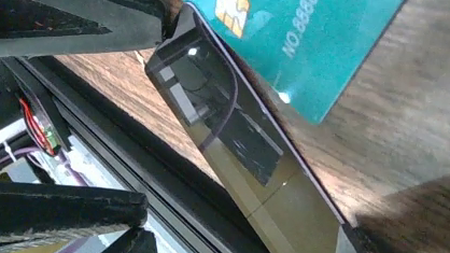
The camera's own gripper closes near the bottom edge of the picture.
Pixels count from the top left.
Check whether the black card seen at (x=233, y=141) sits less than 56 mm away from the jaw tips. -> Yes.
